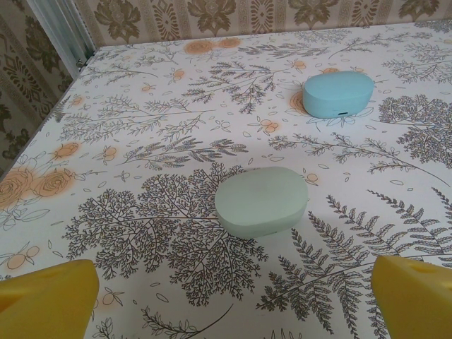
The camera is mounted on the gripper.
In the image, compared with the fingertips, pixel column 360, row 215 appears higher.
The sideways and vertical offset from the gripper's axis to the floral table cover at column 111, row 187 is 0.096 m left and 0.037 m down.
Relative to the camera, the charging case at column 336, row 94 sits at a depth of 0.231 m.
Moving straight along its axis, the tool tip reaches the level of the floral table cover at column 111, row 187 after 0.123 m.
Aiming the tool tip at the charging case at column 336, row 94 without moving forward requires 0.089 m right and 0.028 m up.
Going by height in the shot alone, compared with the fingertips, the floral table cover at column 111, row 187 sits higher.
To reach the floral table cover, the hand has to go left.
